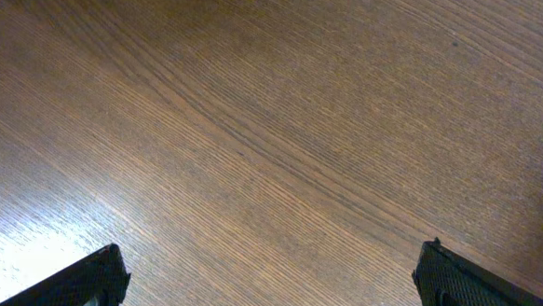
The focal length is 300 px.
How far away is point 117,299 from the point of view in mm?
92

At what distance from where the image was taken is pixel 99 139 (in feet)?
0.870

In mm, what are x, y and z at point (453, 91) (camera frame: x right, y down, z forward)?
(145, -49, 238)

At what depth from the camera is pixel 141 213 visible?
0.253 meters

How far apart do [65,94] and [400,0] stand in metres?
0.307

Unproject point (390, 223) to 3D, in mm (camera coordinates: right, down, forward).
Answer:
(91, 54, 230)

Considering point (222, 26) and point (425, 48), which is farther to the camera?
point (222, 26)

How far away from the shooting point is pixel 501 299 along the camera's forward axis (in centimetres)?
6.1

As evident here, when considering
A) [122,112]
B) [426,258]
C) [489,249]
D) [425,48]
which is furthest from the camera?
[122,112]

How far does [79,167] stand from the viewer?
0.264 metres

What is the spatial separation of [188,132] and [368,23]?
177 mm

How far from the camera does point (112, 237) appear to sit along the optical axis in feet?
0.829

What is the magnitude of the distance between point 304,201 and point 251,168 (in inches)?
1.96

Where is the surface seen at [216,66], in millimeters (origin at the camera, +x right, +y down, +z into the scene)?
(-48, -75, 262)

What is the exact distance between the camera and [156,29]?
10.76 inches

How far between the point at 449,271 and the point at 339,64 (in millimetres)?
202

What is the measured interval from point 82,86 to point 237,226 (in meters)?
0.190

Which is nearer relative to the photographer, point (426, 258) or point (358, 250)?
point (426, 258)

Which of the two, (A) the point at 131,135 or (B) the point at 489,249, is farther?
(A) the point at 131,135

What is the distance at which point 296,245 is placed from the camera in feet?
0.774

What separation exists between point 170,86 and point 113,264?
0.664 ft

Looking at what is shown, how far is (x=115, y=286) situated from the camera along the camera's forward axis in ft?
0.296

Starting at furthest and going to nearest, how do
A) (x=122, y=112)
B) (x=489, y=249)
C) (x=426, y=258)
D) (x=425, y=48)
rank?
(x=122, y=112)
(x=425, y=48)
(x=489, y=249)
(x=426, y=258)
